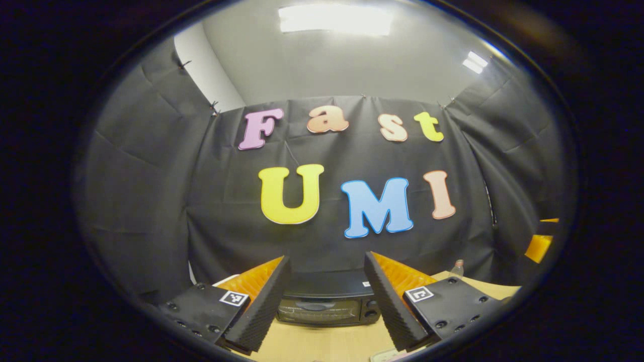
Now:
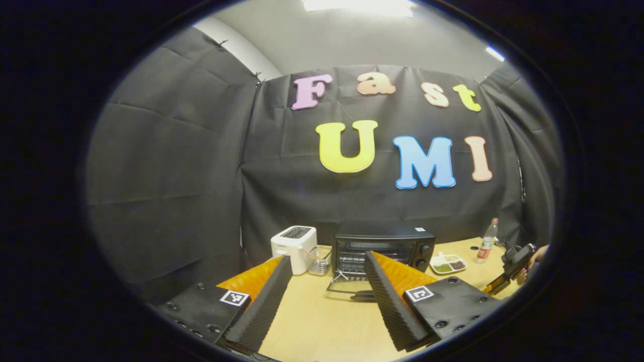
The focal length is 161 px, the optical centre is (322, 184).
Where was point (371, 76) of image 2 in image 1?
[324, 110]
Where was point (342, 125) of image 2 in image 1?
[286, 171]
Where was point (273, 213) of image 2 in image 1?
[220, 258]
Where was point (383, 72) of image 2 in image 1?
[338, 104]
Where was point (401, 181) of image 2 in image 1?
[350, 231]
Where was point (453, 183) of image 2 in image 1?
[410, 226]
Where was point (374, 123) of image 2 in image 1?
[320, 168]
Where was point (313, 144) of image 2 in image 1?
[255, 191]
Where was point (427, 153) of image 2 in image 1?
[379, 197]
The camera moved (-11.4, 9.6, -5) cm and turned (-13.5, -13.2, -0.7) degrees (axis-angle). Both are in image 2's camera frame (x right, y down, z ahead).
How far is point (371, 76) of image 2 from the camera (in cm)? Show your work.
In image 1: (324, 110)
Lens distortion: too large to triangulate
Estimated depth ≈ 86.7 cm
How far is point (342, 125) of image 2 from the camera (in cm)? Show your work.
In image 1: (286, 171)
Lens distortion: too large to triangulate
Estimated depth ≈ 87.3 cm
